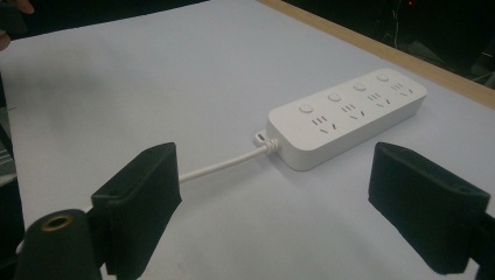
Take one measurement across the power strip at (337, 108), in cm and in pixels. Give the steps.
Actual size ≈ 7.4 cm
Edge pixels: (328, 88), (355, 144)
Size in pixels = √((355 − 328)² + (144 − 88)²) = 62 px
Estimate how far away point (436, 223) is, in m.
0.072
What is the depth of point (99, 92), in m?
0.336
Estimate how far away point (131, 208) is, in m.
0.063
